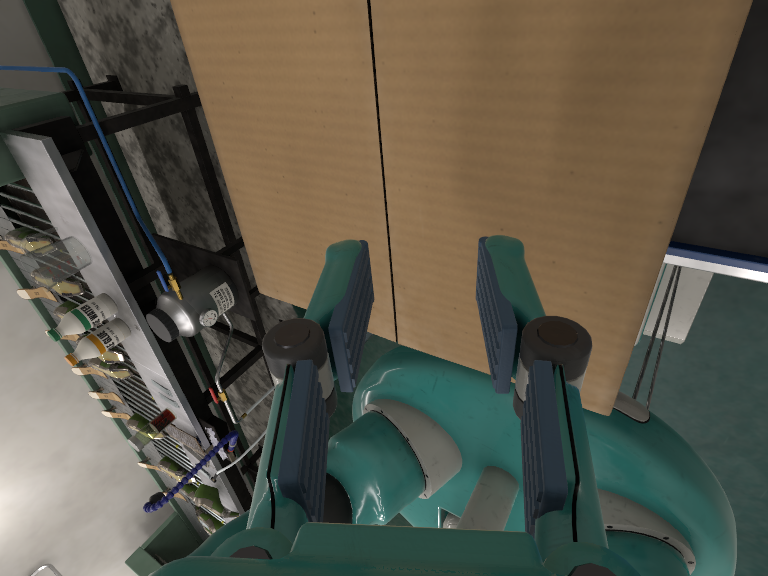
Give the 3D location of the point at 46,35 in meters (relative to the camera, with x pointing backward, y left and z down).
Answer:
(-2.031, 1.564, -1.170)

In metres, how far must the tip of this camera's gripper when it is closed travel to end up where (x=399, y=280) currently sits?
0.141

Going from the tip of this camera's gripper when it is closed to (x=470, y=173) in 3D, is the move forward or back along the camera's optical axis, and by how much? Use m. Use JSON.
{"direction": "forward", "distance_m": 0.075}

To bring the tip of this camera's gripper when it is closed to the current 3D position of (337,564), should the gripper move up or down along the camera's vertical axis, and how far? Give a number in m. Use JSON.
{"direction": "down", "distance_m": 0.032}

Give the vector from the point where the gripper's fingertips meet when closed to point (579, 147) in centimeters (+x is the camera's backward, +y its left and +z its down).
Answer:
(-4.4, -6.8, -6.0)

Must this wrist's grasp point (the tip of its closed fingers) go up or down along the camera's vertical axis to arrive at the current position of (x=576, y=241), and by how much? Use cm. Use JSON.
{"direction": "up", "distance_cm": 2.4}

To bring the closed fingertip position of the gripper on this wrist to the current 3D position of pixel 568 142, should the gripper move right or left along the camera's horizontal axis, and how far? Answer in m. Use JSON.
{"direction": "right", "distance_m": 0.064}

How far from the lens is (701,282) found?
3.499 feet

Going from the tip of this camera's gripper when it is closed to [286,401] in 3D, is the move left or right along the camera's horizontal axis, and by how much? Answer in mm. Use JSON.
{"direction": "left", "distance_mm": 32}

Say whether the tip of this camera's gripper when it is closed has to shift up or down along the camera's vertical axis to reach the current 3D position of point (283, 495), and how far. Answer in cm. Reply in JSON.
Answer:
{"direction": "down", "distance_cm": 3.5}

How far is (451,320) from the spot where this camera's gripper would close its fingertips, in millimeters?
140

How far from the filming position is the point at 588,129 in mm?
174

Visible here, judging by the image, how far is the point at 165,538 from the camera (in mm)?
3141

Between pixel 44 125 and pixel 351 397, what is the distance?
1884 millimetres

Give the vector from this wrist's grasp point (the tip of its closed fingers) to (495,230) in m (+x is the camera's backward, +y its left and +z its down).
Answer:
(-0.085, -0.044, -0.031)

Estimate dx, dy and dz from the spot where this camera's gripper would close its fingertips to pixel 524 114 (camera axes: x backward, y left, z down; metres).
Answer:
(-0.048, -0.047, -0.075)

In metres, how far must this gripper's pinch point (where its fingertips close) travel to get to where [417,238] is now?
0.119

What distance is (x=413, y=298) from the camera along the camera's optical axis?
0.913ft

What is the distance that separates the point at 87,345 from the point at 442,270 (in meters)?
1.604

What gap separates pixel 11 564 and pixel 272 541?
3573mm
